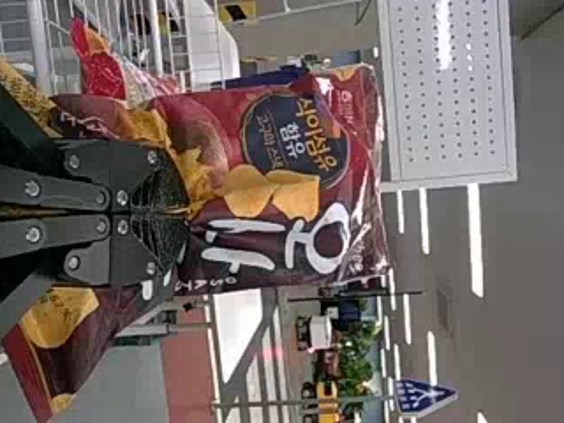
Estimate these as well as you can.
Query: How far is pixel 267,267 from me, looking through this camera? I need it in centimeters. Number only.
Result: 21.1
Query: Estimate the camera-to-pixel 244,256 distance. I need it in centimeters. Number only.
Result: 20.7
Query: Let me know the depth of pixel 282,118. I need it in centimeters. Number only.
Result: 21.1
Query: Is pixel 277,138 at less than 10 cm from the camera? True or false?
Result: False
